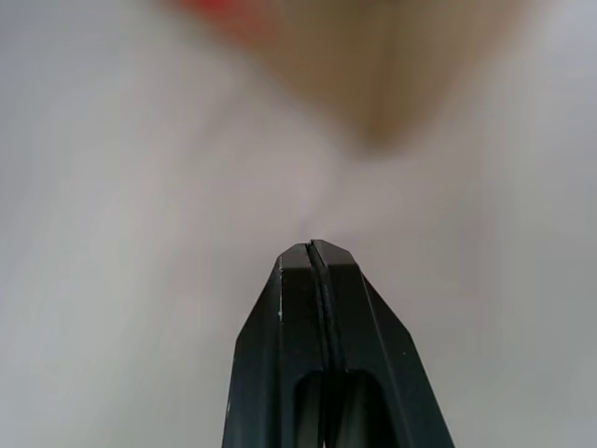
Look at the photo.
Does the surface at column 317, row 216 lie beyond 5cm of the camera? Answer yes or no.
Yes.
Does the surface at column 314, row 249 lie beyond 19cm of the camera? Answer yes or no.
No.
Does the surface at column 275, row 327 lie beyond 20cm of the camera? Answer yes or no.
No.
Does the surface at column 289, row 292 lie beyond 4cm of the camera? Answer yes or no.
Yes.
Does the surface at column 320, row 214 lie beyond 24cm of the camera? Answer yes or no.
No.
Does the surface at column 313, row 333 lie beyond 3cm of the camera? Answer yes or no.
Yes.
